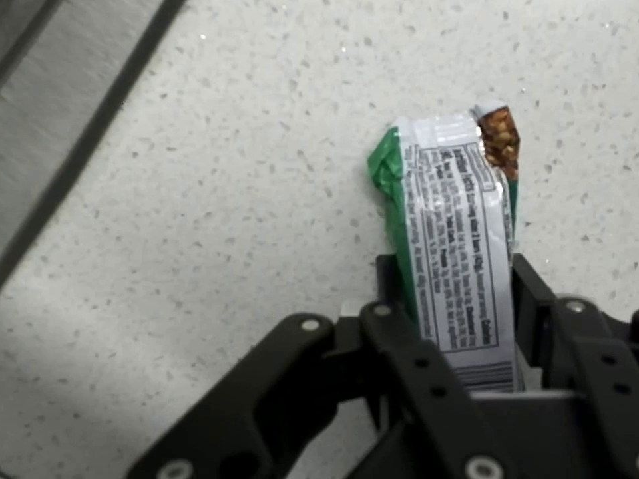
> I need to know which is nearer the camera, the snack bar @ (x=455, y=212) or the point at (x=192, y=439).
The point at (x=192, y=439) is the nearer one.
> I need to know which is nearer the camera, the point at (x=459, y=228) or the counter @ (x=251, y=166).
The point at (x=459, y=228) is the nearer one.
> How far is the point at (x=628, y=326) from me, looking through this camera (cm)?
Estimated at 12.3 cm.
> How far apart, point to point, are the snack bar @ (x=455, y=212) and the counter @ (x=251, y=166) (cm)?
approx 7.5 cm
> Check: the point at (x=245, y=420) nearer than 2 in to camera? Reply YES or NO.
NO
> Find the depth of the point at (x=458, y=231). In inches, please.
The camera is 5.7 in from the point at (x=458, y=231).
